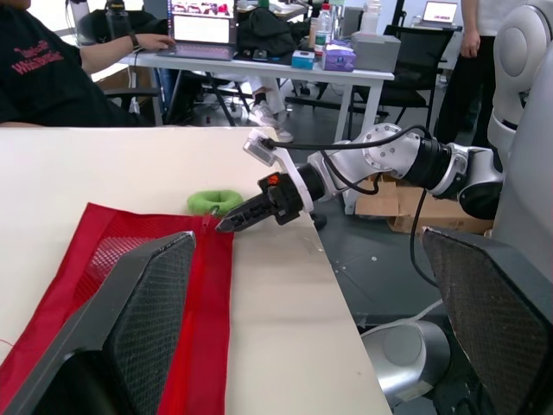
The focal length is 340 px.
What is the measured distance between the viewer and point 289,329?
0.314 m

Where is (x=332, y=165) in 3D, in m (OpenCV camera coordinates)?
(0.062, -0.052, 0.396)

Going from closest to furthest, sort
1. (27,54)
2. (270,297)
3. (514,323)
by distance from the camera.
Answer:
(514,323), (270,297), (27,54)

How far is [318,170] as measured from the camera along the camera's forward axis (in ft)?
1.315

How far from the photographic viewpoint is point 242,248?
0.395 m

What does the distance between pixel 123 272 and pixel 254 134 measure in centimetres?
32.1

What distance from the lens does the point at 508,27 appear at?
31.3cm

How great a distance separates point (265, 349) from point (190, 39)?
1.308m

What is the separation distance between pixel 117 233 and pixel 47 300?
0.328ft

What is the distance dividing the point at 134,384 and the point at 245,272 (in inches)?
12.02

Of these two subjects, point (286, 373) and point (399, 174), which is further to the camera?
point (399, 174)

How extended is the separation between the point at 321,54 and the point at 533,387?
4.393ft

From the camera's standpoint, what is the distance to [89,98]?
92.9 cm

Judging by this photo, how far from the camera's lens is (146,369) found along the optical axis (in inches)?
2.67

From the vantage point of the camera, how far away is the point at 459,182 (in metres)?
0.394

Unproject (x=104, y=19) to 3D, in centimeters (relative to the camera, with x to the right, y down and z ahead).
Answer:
(-63.5, -69.6, 121.4)

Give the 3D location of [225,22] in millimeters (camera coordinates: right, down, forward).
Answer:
(-200, -698, 1242)

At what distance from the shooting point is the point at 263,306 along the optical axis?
1.091 feet

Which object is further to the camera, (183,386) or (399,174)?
(399,174)

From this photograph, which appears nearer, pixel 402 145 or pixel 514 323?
pixel 514 323

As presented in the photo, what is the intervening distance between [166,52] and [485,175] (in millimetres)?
1197

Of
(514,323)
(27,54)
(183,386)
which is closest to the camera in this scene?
(514,323)

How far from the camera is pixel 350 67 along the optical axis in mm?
1197
